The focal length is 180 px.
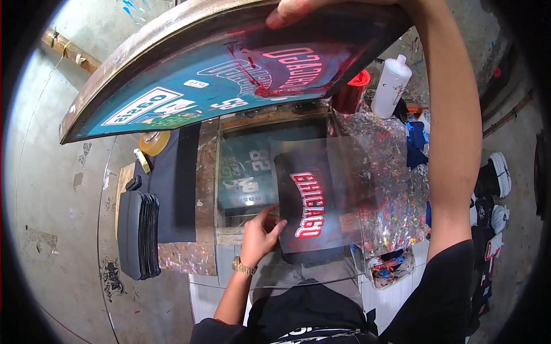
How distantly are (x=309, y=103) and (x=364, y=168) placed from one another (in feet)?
0.925

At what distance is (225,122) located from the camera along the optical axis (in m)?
0.605

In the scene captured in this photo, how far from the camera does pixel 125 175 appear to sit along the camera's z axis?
0.595 m

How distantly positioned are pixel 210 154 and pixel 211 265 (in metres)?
0.345

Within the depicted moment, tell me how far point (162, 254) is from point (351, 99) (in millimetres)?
789

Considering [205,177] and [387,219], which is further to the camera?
[205,177]

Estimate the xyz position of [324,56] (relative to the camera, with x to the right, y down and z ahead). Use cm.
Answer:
(5.9, -15.2, 18.4)

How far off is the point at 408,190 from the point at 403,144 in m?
0.153

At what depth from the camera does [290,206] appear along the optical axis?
1.451 ft

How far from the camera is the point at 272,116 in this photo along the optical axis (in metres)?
0.597

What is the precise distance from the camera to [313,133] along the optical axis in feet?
2.030

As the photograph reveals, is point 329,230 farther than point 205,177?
No

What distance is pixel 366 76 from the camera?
1.367 ft

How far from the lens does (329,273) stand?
42.1cm

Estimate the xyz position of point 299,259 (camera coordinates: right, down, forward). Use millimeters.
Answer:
(53, 211, 406)

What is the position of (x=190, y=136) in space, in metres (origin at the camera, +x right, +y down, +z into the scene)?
(-0.324, -0.142, 0.585)

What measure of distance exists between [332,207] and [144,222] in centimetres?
57.3

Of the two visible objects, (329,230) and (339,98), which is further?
(339,98)

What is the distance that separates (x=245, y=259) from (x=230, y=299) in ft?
0.360

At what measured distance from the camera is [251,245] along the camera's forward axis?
36.0 centimetres

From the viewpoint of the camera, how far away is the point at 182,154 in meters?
0.563
